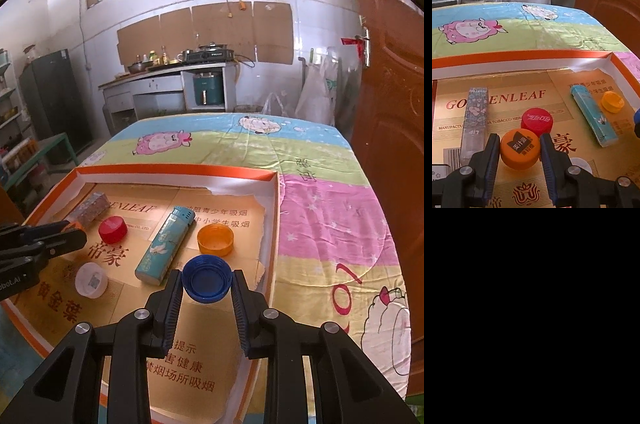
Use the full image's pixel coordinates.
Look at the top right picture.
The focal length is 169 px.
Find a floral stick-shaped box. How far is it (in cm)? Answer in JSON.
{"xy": [475, 120], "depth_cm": 13.8}
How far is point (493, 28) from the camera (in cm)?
30.5
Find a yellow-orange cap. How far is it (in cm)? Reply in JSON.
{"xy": [613, 102], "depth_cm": 18.8}
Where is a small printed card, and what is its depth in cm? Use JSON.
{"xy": [432, 173], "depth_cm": 10.2}
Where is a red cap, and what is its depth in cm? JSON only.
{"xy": [536, 121], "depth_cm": 15.3}
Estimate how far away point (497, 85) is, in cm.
19.9
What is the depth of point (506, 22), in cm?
33.2
